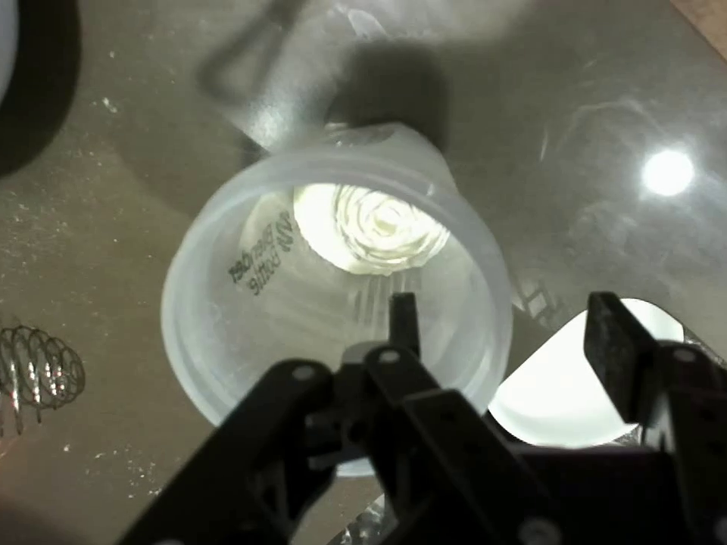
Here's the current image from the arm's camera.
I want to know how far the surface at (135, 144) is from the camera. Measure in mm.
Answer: 269 mm, roughly.
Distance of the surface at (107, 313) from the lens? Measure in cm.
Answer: It's roughly 31.2 cm from the lens.
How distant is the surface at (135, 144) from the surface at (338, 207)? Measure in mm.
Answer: Close to 104 mm.
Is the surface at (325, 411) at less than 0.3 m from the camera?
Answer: yes
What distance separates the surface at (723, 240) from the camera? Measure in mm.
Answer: Around 256 mm.
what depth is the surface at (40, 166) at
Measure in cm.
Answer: Estimated at 27.9 cm.
